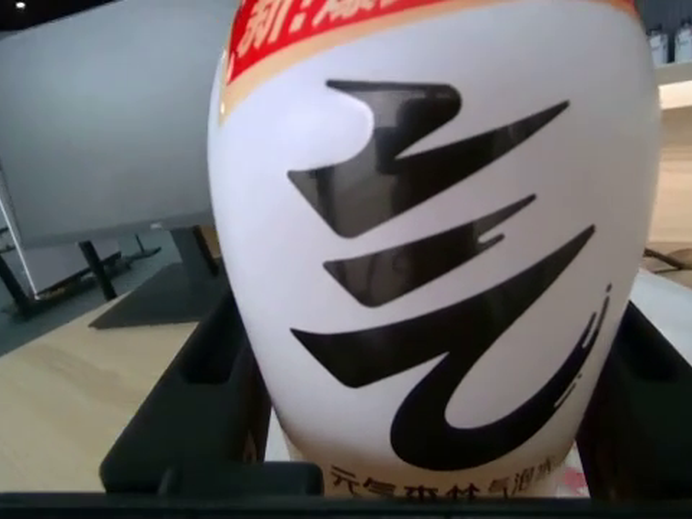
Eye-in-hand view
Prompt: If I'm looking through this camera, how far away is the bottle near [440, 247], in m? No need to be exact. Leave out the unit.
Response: 0.06

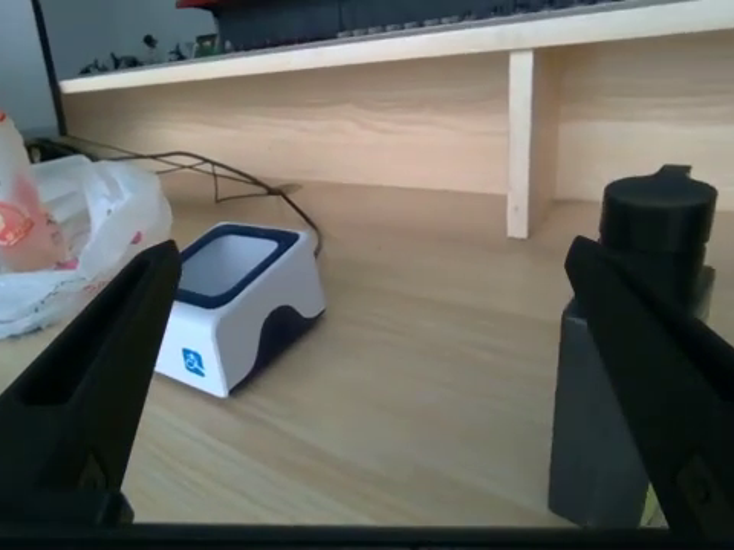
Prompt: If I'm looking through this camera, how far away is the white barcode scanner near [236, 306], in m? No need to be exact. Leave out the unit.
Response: 0.30

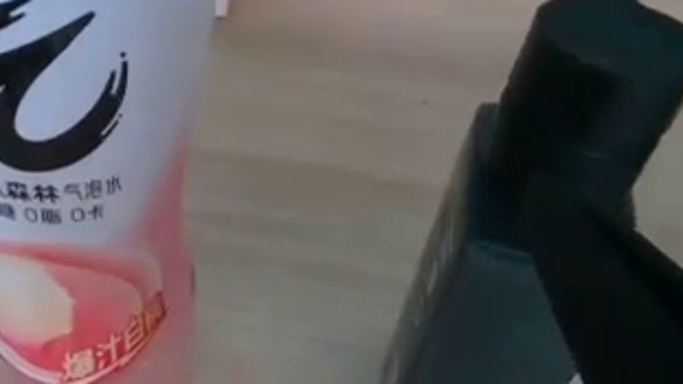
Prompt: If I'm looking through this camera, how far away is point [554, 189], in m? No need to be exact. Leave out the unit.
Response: 0.12

